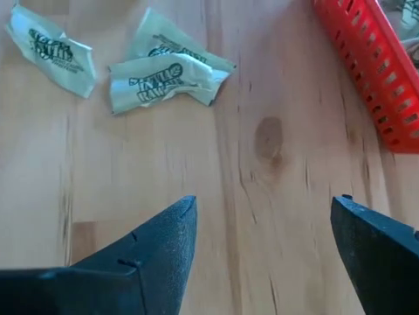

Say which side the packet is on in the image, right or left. left
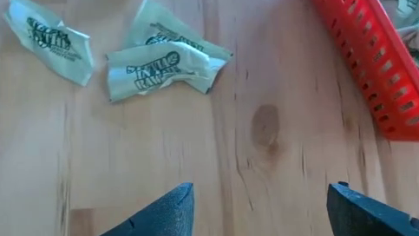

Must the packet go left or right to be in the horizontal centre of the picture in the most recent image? right
